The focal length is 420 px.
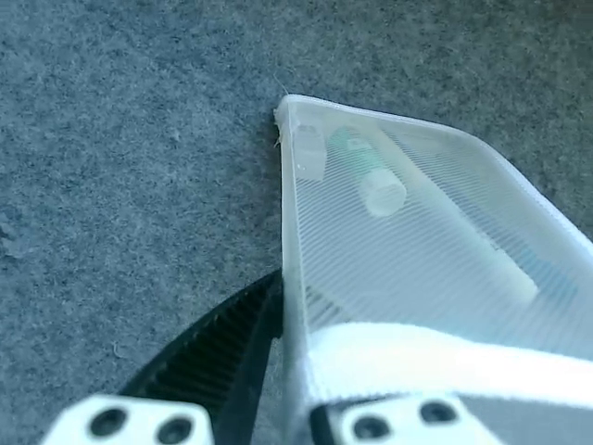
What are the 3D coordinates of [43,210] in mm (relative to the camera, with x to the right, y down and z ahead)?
(-151, -7, 250)

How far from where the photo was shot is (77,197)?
9.93 inches

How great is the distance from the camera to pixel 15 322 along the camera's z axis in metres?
0.244

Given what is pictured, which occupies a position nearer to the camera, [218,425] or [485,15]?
[218,425]

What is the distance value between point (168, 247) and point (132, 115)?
0.085 m

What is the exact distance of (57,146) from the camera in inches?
10.00

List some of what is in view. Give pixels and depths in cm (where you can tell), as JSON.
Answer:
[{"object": "white-capped marker", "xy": [371, 177], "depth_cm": 24.3}, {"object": "pouch", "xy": [417, 233]}]

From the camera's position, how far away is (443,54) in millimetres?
279

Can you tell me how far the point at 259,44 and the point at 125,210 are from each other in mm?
134

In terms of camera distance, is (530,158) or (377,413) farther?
(530,158)

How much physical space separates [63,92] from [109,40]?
0.043 m

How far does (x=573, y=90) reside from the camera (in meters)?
0.284

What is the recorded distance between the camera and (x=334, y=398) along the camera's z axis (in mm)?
84

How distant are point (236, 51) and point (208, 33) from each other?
2.1cm

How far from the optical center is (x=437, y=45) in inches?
10.99

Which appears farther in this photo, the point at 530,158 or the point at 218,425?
the point at 530,158

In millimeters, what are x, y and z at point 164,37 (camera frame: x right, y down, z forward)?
(-84, -116, 265)

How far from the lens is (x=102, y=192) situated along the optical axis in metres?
0.254
